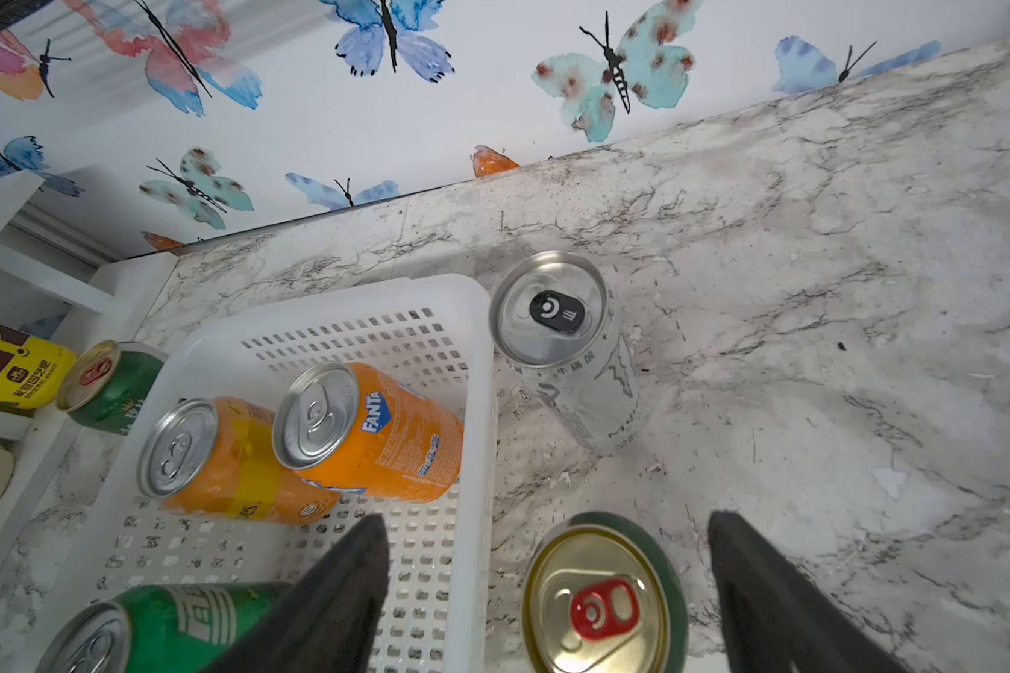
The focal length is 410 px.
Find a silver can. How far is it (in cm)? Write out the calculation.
Position in the image: (561, 344)
Edges: (527, 387), (620, 320)
Apparent size = √((620 - 527)² + (387 - 320)²) = 115 px
Real size ≈ 4.8 cm
Distance = focal length × real size / apparent size = 410 × 4.8 / 115 = 17.1 cm
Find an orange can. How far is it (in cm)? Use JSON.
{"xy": [364, 437], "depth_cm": 21.0}
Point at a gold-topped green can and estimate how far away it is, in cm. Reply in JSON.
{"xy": [108, 384], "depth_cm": 29.6}
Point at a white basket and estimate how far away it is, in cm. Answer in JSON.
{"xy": [409, 326], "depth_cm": 27.8}
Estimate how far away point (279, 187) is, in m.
0.511
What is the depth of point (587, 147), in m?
0.435
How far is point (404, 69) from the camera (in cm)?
38.8
